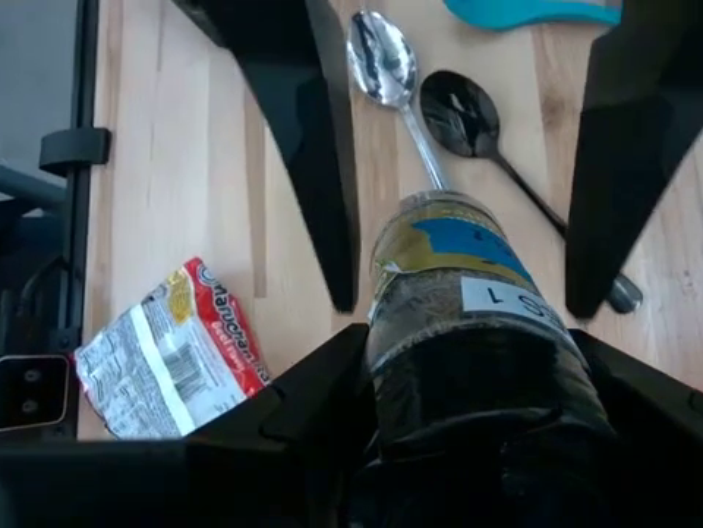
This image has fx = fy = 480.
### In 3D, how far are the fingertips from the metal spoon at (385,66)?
Approx. 22.4 cm

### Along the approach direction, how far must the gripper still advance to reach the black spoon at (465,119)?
Approx. 18.3 cm

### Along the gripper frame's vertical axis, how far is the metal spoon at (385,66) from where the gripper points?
Up: 6.7 cm

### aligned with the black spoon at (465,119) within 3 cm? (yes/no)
No

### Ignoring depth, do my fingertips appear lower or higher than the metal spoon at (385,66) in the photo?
Lower

